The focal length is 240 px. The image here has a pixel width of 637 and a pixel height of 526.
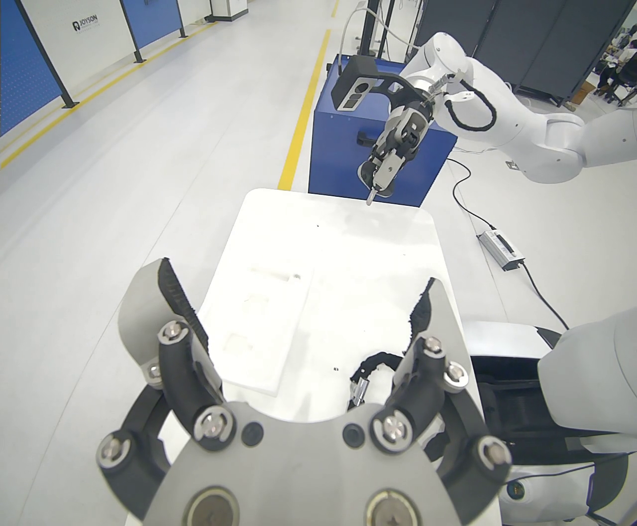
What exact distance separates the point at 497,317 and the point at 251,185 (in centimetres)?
173.0

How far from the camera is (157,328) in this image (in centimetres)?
7.7

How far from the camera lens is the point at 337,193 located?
2.788 feet

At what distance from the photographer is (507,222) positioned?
1.66 metres

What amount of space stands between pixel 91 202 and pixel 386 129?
78.75 inches

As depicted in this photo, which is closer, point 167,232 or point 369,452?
point 369,452

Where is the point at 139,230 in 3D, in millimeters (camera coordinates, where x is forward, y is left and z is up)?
(1428, 1014, 224)

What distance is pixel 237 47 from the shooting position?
3606mm

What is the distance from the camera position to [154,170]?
5.800ft

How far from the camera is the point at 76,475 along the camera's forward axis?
0.77m

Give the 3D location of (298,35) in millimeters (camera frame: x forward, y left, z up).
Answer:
(4129, 110, 4242)

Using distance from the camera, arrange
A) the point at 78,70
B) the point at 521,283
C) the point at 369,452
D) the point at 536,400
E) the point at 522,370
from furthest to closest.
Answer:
the point at 78,70
the point at 521,283
the point at 522,370
the point at 536,400
the point at 369,452

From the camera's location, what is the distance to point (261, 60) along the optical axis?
3258 mm

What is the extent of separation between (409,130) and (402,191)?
53.8 cm

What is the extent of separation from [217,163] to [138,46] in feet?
10.41

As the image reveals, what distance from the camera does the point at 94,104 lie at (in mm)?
2396

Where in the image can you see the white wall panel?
[86,25]
